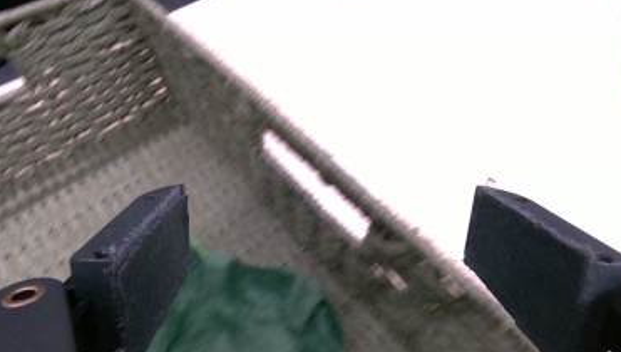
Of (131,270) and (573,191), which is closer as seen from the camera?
(131,270)

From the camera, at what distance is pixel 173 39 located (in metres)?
0.23

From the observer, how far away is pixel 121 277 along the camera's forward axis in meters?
0.07

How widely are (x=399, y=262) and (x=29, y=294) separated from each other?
13.8 centimetres

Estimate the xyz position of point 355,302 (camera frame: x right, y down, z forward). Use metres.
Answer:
(0.029, 0.083, 0.237)

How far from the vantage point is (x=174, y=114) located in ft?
1.05

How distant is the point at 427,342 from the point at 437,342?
0.01 metres

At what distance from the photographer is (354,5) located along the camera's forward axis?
0.44 metres

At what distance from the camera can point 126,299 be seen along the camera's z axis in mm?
67

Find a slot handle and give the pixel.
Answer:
(310, 190)

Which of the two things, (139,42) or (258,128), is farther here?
(139,42)

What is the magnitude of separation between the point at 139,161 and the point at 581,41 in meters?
0.48

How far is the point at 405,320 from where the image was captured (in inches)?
7.86

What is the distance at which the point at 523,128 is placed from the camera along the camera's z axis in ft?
1.10

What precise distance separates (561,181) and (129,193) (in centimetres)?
34.8

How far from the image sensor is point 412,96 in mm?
354

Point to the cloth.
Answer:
[251,334]

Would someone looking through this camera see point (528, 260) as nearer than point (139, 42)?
Yes

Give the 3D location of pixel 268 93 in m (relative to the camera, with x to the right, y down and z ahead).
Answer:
(-0.041, -0.079, 0.349)
